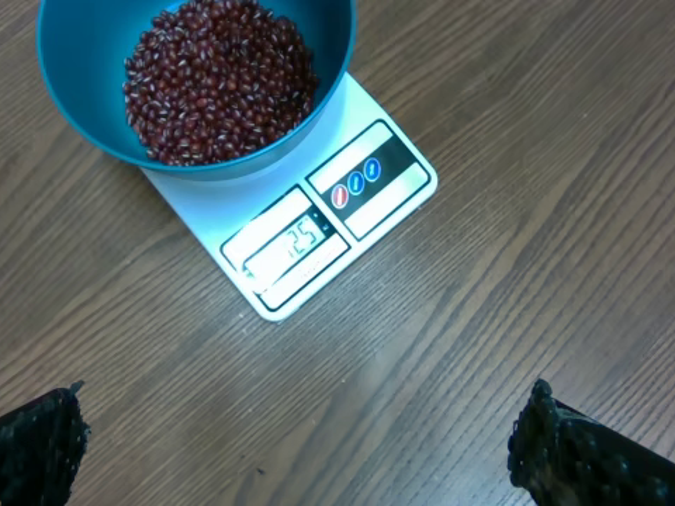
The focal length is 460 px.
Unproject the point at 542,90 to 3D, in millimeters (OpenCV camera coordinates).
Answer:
(151, -120, 347)

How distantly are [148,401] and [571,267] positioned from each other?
29.7 centimetres

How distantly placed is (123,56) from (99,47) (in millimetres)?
17

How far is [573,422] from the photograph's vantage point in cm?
8.1

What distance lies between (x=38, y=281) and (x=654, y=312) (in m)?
0.419

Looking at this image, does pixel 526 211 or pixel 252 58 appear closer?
pixel 252 58

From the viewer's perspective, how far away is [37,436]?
3.00 inches

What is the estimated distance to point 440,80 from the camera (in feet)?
1.131

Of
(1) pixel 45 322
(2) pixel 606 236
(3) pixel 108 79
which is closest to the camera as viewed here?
(3) pixel 108 79

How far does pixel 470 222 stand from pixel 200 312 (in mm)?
195

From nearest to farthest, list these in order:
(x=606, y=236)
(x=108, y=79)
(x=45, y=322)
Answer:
(x=108, y=79) → (x=45, y=322) → (x=606, y=236)

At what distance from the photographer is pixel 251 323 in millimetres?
302

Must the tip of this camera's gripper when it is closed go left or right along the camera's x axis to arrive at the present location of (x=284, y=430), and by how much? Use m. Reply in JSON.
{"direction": "left", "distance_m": 0.027}

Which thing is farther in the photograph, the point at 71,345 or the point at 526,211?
the point at 526,211

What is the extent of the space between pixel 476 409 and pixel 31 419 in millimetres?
275

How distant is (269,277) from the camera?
0.961 ft

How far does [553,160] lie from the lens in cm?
33.7

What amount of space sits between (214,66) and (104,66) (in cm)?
6.8

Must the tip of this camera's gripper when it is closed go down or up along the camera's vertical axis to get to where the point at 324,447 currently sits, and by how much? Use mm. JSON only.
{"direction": "down", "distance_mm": 90}

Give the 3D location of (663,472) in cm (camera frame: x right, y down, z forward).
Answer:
(4.4, 3.0, 6.5)

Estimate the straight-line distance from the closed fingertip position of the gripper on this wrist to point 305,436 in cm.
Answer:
21.2

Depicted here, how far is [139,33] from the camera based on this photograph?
0.947ft

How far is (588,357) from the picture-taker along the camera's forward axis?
310 mm

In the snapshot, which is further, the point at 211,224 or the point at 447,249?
the point at 447,249

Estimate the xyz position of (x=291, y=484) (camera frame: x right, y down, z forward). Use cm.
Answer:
(-2.9, 14.5, 28.3)

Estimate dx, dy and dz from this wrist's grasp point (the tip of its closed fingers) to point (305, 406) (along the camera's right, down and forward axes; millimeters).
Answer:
(-13, 65, 198)

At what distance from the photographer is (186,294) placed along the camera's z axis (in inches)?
11.92
